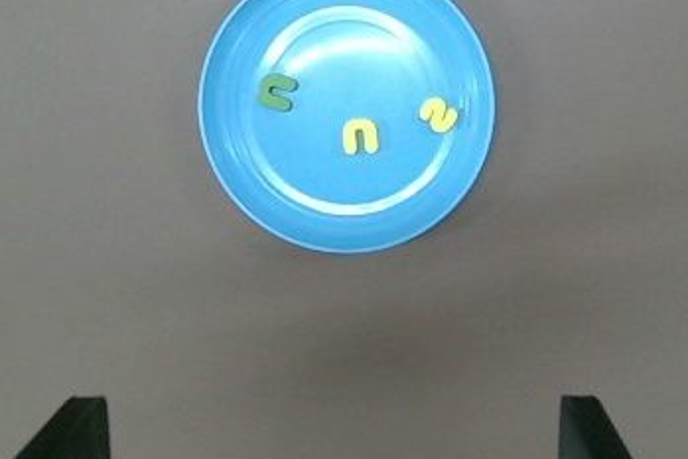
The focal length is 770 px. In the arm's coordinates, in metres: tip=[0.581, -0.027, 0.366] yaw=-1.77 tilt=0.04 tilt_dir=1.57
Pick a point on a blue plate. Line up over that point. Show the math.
Blue plate: pixel (345, 87)
Spot straight below the gripper: (389, 164)
Offset right in the image ~ -0.028 m
Offset up in the image ~ 0.053 m
Image right, in the arm's axes = (cos(yaw), sin(yaw)) = (cos(-1.77), sin(-1.77)) = (-0.198, -0.980)
Image up, in the arm's axes = (-sin(yaw), cos(yaw)) = (0.980, -0.198)
Move = offset right * image right + offset up * image up = -0.028 * (-0.198, -0.980) + 0.053 * (0.980, -0.198) = (0.057, 0.017) m
Goal = tip + move = (0.581, -0.027) + (0.057, 0.017) = (0.638, -0.010) m
Distance to move = sqrt(0.057**2 + 0.017**2) = 0.059 m
Lined up before the move (within 0.02 m)? 0.059 >= 0.02, so no
